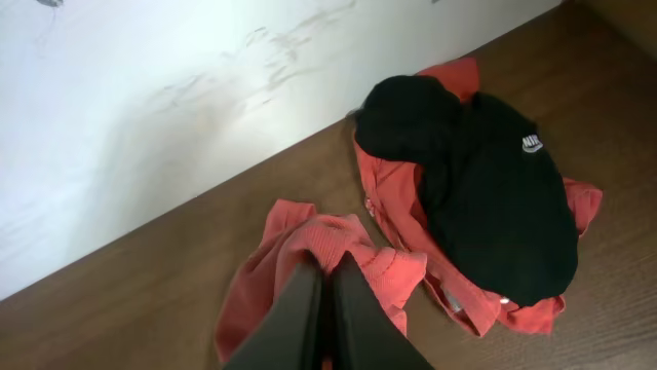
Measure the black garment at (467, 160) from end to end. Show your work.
Physical size ≈ 34.0 cm
Edge pixels: (400, 76), (566, 286)
Apparent size = √((566 - 400)² + (286 - 76)²) = 268 px
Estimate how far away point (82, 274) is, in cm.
57.5
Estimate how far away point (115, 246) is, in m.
0.578
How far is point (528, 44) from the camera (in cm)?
50.0
